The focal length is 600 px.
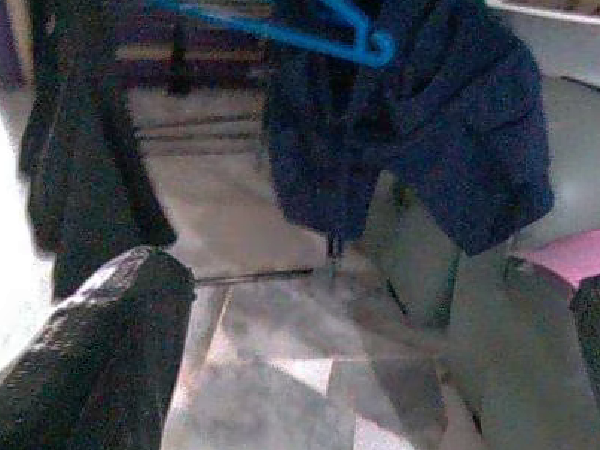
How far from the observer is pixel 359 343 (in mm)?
1232

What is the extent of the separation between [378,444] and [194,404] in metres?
0.34

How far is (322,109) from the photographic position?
867 mm

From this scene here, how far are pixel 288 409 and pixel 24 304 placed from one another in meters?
0.60

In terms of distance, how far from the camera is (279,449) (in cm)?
99.7

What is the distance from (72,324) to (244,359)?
3.703 feet

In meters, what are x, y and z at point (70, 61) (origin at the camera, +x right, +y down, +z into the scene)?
(-0.252, -0.178, 0.692)

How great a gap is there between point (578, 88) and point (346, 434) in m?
0.70

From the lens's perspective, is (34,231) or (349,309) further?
(349,309)

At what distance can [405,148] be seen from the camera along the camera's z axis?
78.6 cm

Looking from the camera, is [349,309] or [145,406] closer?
[145,406]

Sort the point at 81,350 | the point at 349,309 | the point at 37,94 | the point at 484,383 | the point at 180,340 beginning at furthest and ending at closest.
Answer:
the point at 349,309 > the point at 484,383 > the point at 37,94 > the point at 180,340 > the point at 81,350

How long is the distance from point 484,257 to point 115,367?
922mm

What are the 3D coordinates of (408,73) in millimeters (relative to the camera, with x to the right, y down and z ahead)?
(134, -184, 747)

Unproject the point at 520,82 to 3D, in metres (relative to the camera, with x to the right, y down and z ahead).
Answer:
(0.259, -0.166, 0.706)

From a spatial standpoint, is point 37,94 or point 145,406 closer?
point 145,406

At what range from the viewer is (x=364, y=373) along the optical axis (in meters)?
1.16

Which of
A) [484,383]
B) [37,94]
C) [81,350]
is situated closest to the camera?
[81,350]

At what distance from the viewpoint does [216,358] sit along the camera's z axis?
1166mm

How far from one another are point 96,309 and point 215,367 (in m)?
1.11

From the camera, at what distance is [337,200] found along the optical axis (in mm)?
941

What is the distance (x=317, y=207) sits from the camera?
98.4cm

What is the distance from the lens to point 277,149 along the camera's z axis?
3.129 ft
